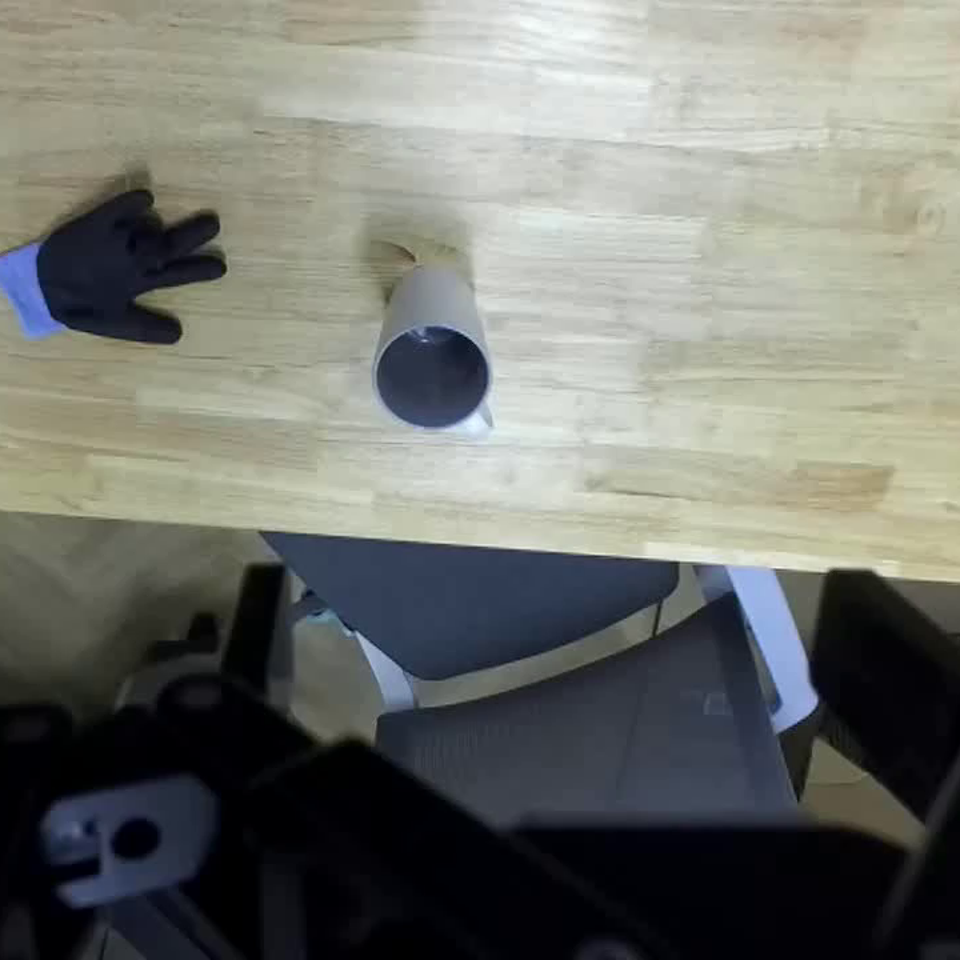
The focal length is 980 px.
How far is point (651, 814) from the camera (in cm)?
106.0
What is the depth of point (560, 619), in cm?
125.1
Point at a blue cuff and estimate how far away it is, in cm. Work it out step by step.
Pixel: (12, 268)
Endpoints: (10, 252), (39, 338)
Size in pixels = sqrt((39 - 10)^2 + (338 - 252)^2) = 91 px
Physical size ≈ 7.1 cm
Depth = focal length * physical size / size in pixels = 980 * 7.1 / 91 = 76.5 cm
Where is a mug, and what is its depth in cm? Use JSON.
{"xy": [432, 371], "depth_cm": 76.7}
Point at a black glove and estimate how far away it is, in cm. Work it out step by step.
Pixel: (112, 255)
Endpoints: (40, 246), (209, 279)
Size in pixels = sqrt((209 - 40)^2 + (279 - 246)^2) = 172 px
Physical size ≈ 13.3 cm
Depth = focal length * physical size / size in pixels = 980 * 13.3 / 172 = 75.8 cm
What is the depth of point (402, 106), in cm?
70.7
